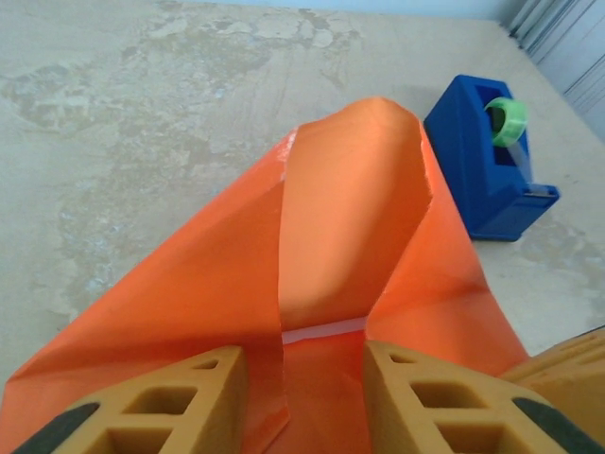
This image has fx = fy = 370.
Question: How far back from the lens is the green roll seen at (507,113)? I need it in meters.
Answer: about 0.325 m

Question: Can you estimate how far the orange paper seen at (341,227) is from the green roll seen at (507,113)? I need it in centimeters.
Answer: about 31.0 cm

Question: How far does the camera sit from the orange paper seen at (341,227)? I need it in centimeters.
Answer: about 8.9 cm

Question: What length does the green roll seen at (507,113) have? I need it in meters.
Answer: about 0.044 m

